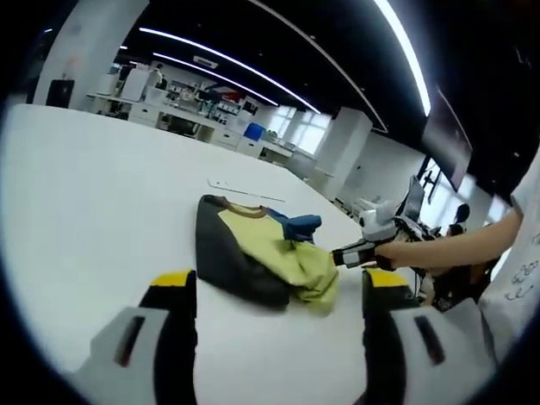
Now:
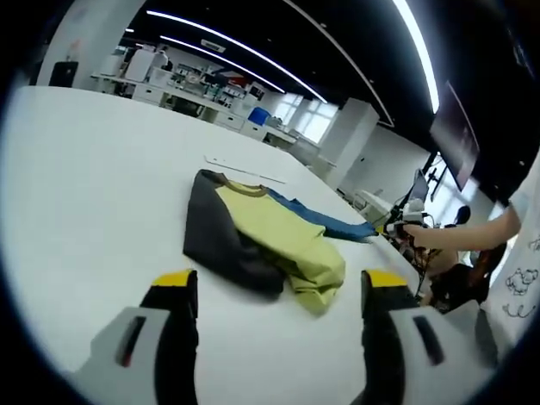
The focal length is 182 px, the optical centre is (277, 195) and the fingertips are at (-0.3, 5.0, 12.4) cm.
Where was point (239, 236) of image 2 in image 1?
[245, 257]
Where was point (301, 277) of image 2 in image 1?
[306, 288]
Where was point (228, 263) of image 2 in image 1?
[238, 282]
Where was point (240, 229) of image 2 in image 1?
[245, 250]
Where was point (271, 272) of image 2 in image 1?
[277, 288]
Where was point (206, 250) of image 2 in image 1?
[216, 271]
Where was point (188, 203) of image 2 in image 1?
[194, 229]
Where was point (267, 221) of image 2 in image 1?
[269, 241]
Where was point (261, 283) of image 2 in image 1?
[267, 297]
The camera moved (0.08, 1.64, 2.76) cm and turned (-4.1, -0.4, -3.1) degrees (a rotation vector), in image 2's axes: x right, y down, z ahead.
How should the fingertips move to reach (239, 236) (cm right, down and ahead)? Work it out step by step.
Same point in image 1: (245, 257)
Lens distortion: small
With the camera's turn undone = (245, 257) rotated by (4.1, 0.4, 3.1) degrees = (244, 241)
Disparity in x = 244 - 239 = 5 px, too small to triangulate
Depth by eye ≈ 23.5 cm
Right of the camera ≈ -5.0 cm
Down from the camera ≈ 5.5 cm
From the fingertips = (right, down, depth) - fingertips = (-5.0, 5.5, 23.5) - (-0.3, 5.0, 12.4) = (-4.7, 0.5, 11.1) cm
If I closed now, would that point be between the fingertips? no
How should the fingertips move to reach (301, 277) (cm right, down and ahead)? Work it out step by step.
Same point in image 1: (306, 288)
Lens distortion: small
With the camera's turn undone = (306, 288) rotated by (4.1, 0.4, 3.1) degrees = (302, 274)
Disparity in y = 274 - 277 = -3 px, too small to triangulate
Depth by eye ≈ 23.0 cm
Right of the camera ≈ 3.4 cm
Down from the camera ≈ 11.1 cm
From the fingertips = (right, down, depth) - fingertips = (3.4, 11.1, 23.0) - (-0.3, 5.0, 12.4) = (3.7, 6.1, 10.6) cm
If I closed now, would that point be between the fingertips? no
